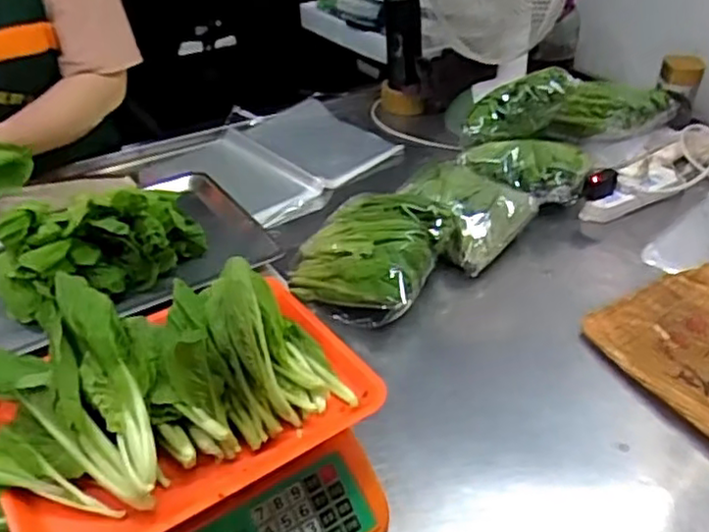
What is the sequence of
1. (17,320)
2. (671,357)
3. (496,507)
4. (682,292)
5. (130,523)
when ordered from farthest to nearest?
(682,292) → (671,357) → (17,320) → (496,507) → (130,523)

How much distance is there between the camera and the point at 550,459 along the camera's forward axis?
0.68 meters

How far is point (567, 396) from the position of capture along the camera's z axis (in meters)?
0.74

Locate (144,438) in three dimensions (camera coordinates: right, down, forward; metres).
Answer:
(-0.154, 0.127, 0.506)

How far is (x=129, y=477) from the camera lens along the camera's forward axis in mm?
503

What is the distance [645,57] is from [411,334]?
1.01 meters

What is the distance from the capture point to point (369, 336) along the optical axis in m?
0.83

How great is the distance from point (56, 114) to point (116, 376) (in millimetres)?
558

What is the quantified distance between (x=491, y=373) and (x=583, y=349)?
12.0 centimetres

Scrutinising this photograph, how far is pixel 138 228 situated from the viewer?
72.2cm

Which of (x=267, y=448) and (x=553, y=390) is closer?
(x=267, y=448)

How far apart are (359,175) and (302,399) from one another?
589 mm

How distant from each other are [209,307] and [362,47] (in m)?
1.02

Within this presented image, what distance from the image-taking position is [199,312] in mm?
564

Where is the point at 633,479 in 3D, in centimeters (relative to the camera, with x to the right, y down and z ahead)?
(26.9, 20.6, 64.4)

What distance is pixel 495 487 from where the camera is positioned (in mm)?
655

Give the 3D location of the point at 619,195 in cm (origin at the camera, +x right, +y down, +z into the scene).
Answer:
(39.3, -10.4, 99.4)

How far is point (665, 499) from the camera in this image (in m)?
0.62

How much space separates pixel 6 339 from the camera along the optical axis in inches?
26.81

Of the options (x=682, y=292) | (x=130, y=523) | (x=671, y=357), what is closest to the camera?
(x=130, y=523)

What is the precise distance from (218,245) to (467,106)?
640 millimetres

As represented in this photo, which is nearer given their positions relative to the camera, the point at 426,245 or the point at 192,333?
the point at 192,333

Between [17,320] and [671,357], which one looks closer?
[17,320]
